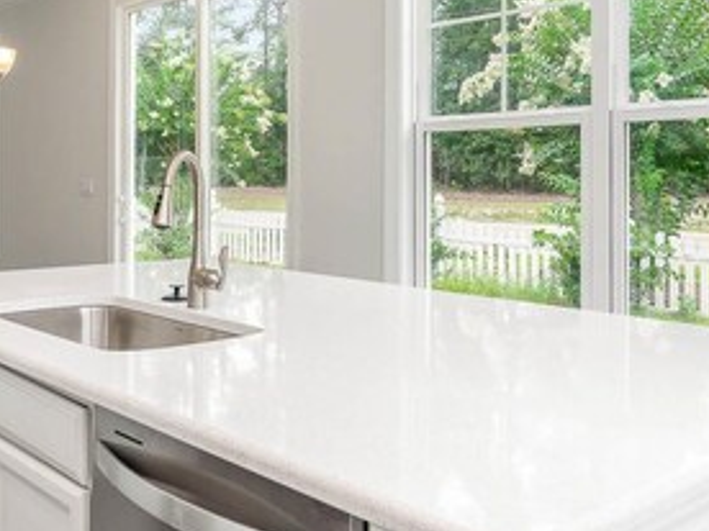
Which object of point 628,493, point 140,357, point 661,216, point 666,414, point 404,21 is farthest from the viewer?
point 404,21

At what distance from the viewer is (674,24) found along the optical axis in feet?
10.0

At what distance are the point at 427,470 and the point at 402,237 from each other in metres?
2.82

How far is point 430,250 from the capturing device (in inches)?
150

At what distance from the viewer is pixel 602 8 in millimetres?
3166

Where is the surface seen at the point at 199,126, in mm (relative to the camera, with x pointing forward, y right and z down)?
(4978, -906, -806)

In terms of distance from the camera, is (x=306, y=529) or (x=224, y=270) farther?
(x=224, y=270)

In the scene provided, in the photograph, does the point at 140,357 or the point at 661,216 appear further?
the point at 661,216

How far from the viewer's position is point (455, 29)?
3.67m

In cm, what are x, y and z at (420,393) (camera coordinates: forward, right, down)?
(134, 9, 18)

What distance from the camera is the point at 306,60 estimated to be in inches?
164

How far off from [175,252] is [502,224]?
228 cm

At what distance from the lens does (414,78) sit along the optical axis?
3.79 metres

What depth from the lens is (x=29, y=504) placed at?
1.59 m

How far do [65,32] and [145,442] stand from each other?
5.29 metres

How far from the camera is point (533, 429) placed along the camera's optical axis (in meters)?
1.18

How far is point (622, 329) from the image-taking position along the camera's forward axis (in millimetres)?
1893

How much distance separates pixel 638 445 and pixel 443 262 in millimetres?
2648

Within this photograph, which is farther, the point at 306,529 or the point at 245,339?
the point at 245,339

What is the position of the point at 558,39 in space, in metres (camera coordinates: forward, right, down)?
(3.33, 0.75, -0.85)

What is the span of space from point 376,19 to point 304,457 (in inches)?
122

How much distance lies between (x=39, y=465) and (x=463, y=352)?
780mm

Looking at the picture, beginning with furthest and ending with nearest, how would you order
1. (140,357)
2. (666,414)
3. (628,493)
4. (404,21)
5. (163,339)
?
(404,21) → (163,339) → (140,357) → (666,414) → (628,493)
